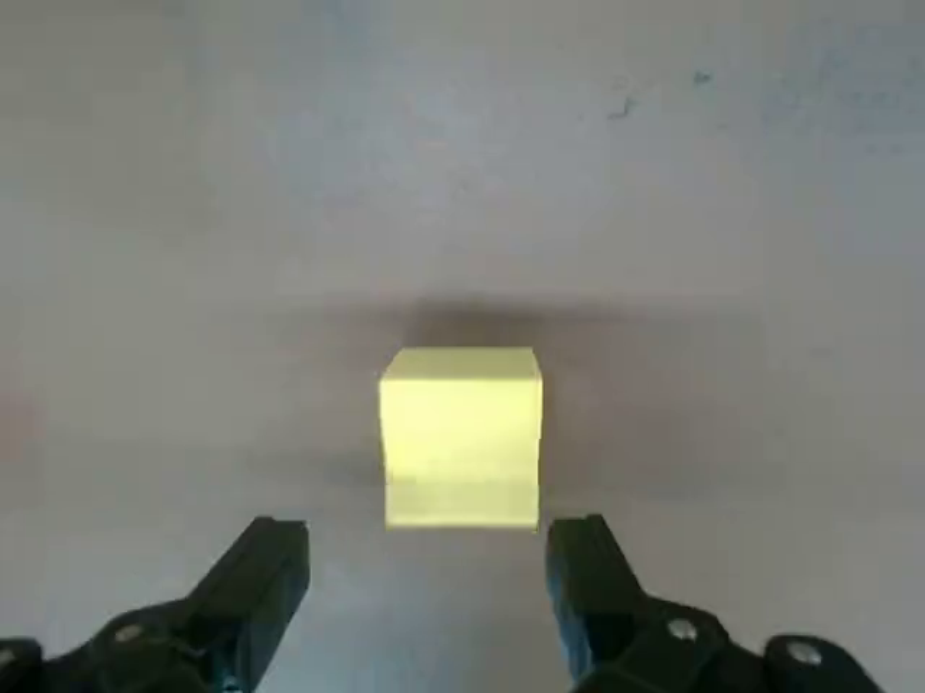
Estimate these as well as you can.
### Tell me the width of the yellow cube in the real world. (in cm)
6.0 cm

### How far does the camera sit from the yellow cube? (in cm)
21.1 cm

